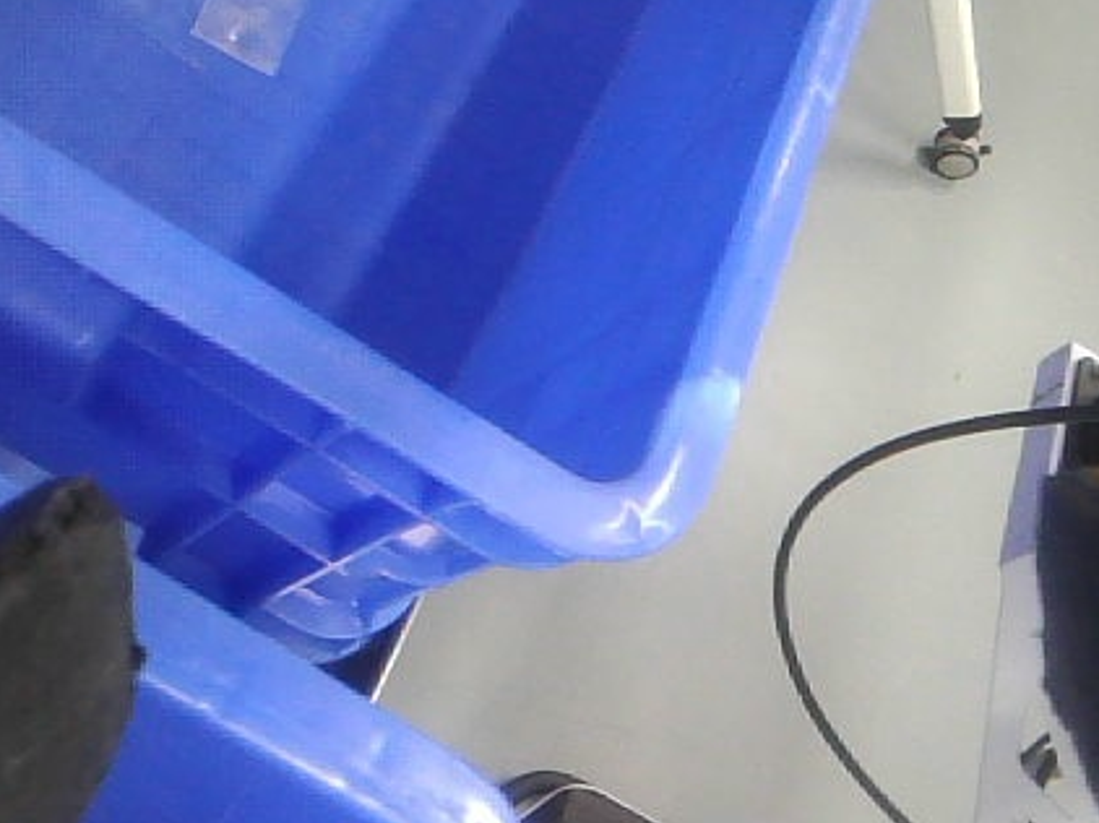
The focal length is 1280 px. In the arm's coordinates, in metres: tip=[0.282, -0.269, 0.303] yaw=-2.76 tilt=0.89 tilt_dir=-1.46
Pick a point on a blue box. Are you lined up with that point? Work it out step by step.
Blue box: at (326, 183)
Where the gripper would land if lowered vertically: (345, 769)
Gap right in the picture ≈ 0.005 m
Gap up in the picture ≈ 0.200 m
Picture right, in the arm's axes = (cos(yaw), sin(yaw)) = (cos(-2.76), sin(-2.76)) = (-0.928, -0.372)
Picture up, in the arm's axes = (-sin(yaw), cos(yaw)) = (0.372, -0.928)
Move = gap right × picture right + gap up × picture up = 0.005 × (-0.928, -0.372) + 0.200 × (0.372, -0.928) = (0.070, -0.187) m
Goal = tip + move = (0.282, -0.269) + (0.070, -0.187) = (0.352, -0.456) m
Distance to move = √(0.070² + (-0.187)²) = 0.200 m
Lined up (within 0.02 m)? 0.200 ≥ 0.02, so no
